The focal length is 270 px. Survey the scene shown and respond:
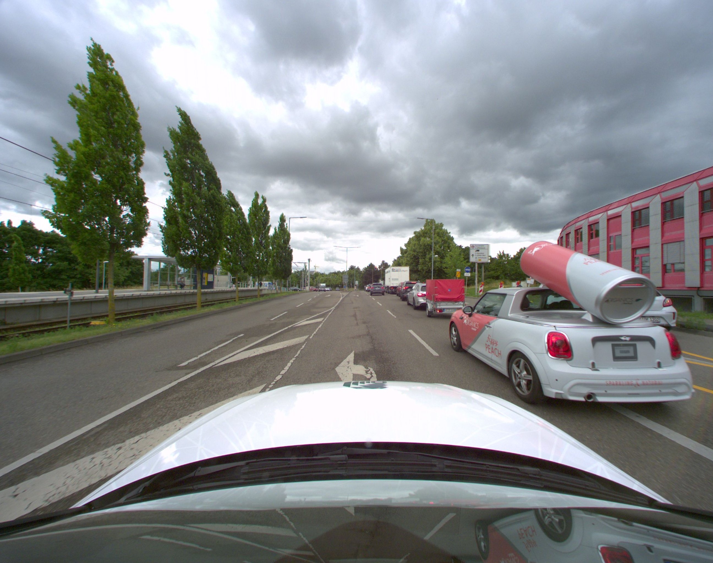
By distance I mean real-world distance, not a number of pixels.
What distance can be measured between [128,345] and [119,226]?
15.0ft

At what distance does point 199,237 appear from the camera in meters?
14.0

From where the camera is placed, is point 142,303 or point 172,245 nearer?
point 172,245

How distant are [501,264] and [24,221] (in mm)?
87046

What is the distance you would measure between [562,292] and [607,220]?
1051 inches

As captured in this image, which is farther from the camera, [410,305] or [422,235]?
[422,235]

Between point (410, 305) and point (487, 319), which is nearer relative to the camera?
point (487, 319)

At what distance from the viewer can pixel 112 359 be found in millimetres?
5381

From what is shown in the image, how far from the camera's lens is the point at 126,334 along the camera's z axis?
25.9 ft

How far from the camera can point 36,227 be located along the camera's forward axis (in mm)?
34669

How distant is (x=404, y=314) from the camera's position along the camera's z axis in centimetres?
1220

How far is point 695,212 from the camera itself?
16096mm

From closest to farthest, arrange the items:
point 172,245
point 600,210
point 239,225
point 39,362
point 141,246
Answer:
point 39,362 < point 141,246 < point 172,245 < point 239,225 < point 600,210

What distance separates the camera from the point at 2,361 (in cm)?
517

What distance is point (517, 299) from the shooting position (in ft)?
13.1

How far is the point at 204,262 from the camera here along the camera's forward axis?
14.6 metres

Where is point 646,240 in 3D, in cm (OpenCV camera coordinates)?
(2045, -279, 1913)

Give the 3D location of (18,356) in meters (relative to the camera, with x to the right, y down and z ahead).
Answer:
(-6.91, 1.52, 5.38)

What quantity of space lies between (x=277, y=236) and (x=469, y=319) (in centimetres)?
3405

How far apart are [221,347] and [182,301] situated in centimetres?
2027

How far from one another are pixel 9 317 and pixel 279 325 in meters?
11.8

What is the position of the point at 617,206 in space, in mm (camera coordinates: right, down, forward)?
(20970, -5994, 21892)

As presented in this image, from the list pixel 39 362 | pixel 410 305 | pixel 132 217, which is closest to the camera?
pixel 39 362
